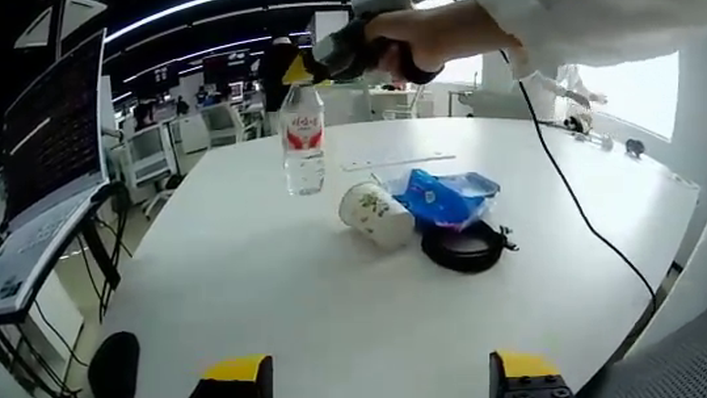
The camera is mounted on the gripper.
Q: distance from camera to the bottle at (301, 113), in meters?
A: 0.322
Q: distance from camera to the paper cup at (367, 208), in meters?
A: 0.338
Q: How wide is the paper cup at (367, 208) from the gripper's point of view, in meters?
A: 0.059
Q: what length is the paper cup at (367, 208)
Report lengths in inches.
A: 4.0
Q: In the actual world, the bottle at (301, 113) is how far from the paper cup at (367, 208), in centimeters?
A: 15.1
